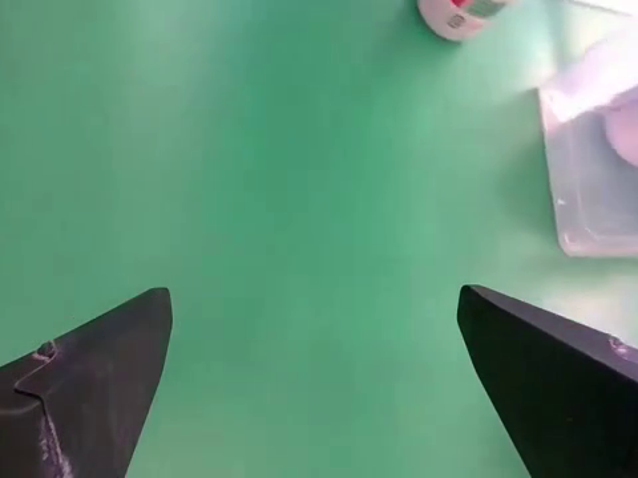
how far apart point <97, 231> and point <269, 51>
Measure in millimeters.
Approximately 158 millimeters.
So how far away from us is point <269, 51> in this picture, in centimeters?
28.0 centimeters.
